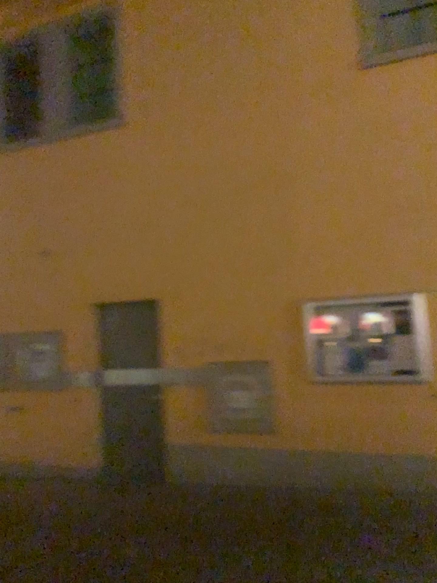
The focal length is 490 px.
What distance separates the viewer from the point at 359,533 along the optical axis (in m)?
3.69

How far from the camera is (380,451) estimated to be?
4531 millimetres

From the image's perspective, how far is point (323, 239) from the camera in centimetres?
485

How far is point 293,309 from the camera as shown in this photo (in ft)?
16.1

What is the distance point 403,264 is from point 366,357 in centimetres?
94

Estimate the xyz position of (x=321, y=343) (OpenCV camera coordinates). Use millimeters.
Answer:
(1003, 570, 4781)

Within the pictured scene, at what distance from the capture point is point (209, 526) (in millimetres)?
4070

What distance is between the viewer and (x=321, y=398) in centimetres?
477

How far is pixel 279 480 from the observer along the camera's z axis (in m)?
4.86

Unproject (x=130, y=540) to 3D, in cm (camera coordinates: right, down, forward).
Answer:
(-70, 203, 393)

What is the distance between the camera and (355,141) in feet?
15.8

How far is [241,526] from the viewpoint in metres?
4.01

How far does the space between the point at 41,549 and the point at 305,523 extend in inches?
82.3

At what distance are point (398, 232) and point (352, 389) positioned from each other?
1.54 meters

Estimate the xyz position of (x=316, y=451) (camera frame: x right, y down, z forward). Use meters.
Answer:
(0.96, 1.60, 4.77)

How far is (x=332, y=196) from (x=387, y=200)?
1.69 ft
